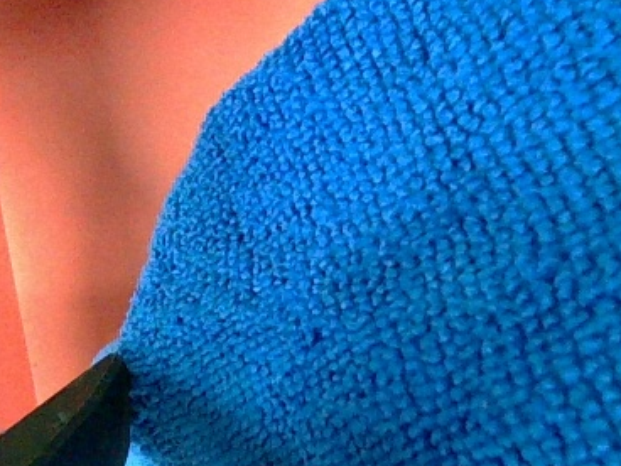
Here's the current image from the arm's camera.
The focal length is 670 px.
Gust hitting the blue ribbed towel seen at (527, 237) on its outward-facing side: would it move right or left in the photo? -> Left.
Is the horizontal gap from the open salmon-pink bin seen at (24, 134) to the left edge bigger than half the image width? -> No.
